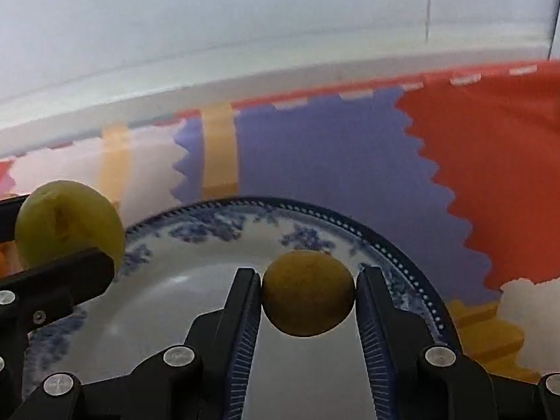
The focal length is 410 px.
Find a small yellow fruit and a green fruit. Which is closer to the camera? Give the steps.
Small yellow fruit: at (307, 292), depth: about 11.0 cm
Green fruit: at (64, 217), depth: about 13.1 cm
Depths: 11.0 < 13.1
Closer to the camera: small yellow fruit
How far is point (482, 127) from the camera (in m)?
0.291
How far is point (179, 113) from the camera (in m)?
0.312
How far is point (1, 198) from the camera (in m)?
0.284
